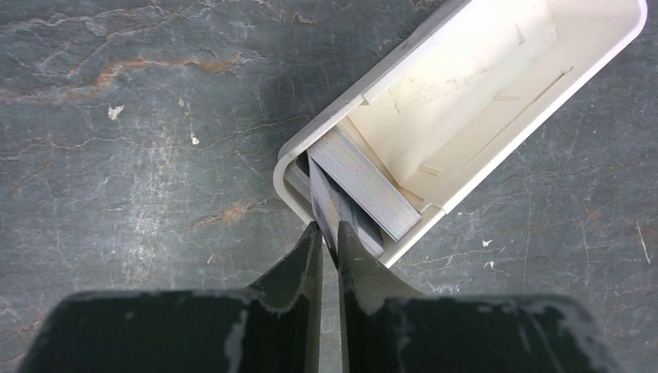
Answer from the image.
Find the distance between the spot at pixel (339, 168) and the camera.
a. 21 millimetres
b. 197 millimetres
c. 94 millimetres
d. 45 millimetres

b

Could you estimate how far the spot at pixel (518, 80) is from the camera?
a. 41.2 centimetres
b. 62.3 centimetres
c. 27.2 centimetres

c

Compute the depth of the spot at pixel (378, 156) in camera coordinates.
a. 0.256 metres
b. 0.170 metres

a

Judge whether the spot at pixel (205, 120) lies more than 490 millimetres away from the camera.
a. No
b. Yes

a

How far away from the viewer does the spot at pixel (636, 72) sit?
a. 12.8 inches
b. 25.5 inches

a

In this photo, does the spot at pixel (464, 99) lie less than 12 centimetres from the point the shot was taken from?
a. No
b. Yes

a

